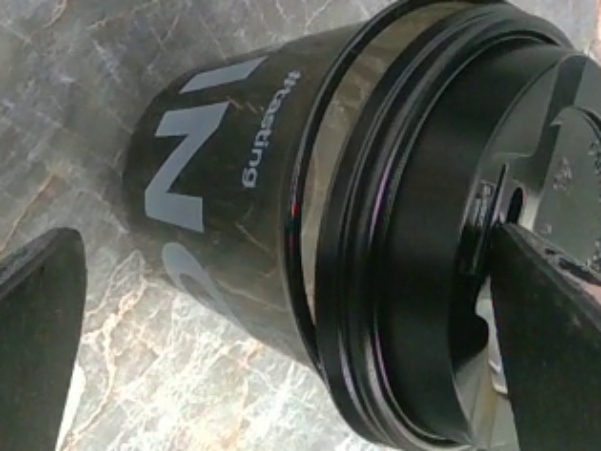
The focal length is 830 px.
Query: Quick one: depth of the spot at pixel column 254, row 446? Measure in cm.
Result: 26.0 cm from the camera.
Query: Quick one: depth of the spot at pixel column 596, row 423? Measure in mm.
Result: 99 mm, roughly.
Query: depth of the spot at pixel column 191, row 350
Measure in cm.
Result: I'd say 24.0 cm.
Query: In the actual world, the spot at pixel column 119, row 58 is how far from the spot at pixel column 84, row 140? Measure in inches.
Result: Roughly 0.9 in.
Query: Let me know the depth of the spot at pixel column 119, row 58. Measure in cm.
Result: I'd say 21.4 cm.
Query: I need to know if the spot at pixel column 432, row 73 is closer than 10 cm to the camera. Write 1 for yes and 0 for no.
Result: 0
